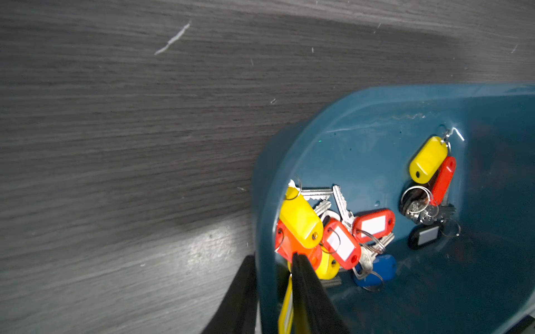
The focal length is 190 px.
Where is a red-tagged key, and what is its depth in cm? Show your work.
Pixel: (340, 244)
Edges: (330, 253), (351, 235)
Size in pixels = √((351 − 330)² + (253 − 235)²) = 28 px
Physical size ≈ 1.9 cm
Depth = focal length × physical size / size in pixels = 190 × 1.9 / 28 = 12.9 cm
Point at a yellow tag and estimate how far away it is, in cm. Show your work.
Pixel: (426, 162)
Edges: (413, 180), (441, 142)
Size in pixels = √((441 − 413)² + (180 − 142)²) = 47 px
Physical size ≈ 3.9 cm
Depth = focal length × physical size / size in pixels = 190 × 3.9 / 47 = 15.8 cm
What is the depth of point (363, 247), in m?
0.145
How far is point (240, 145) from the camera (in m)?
0.115
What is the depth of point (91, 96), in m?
0.087
